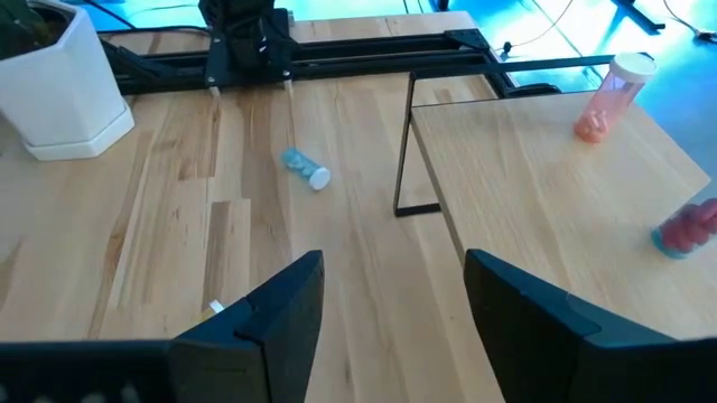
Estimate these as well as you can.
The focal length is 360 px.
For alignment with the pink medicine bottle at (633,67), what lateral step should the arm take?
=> Right 16.4 cm
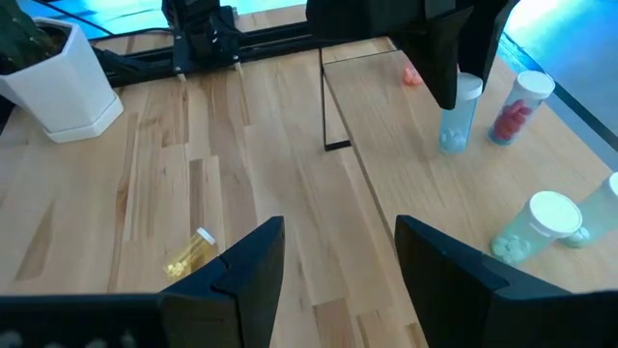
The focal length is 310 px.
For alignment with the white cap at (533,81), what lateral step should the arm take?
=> Right 15.7 cm
